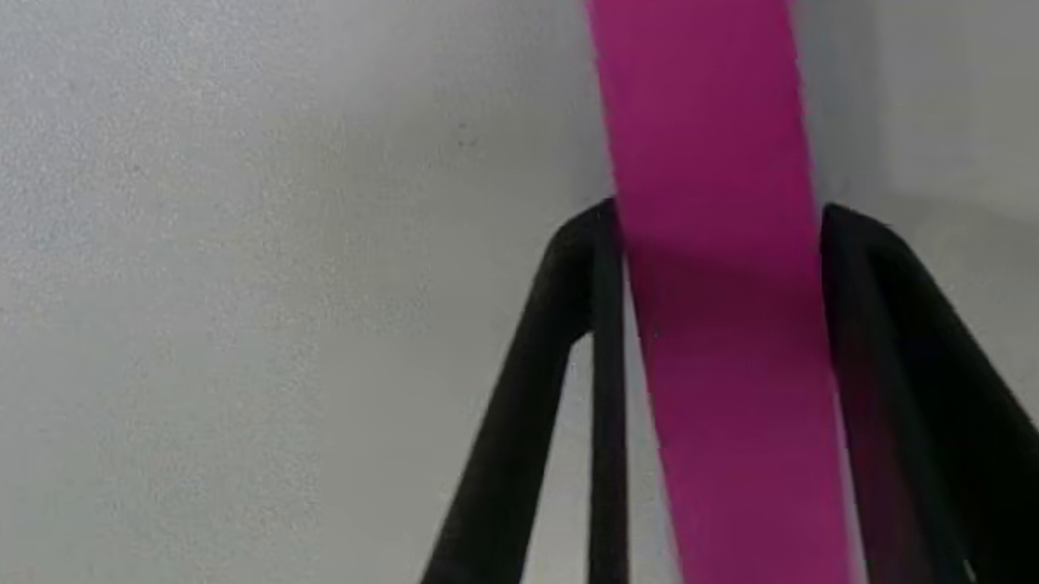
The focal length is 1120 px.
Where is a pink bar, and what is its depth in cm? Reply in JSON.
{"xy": [688, 68], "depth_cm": 10.9}
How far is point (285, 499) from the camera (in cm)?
13.8
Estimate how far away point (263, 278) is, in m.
0.13
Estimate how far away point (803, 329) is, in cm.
11.6
